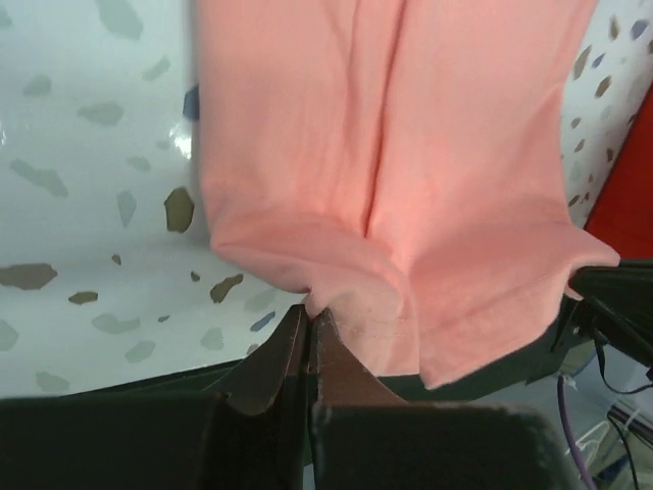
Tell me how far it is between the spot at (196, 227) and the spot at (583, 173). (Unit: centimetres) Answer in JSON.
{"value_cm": 30.4}
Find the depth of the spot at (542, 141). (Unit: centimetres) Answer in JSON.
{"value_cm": 24.8}
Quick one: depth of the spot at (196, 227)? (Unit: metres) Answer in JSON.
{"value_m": 0.175}
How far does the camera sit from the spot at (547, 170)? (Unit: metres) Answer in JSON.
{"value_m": 0.250}
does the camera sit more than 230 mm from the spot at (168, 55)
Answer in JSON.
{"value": false}
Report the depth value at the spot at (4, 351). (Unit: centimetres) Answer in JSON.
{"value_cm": 15.7}
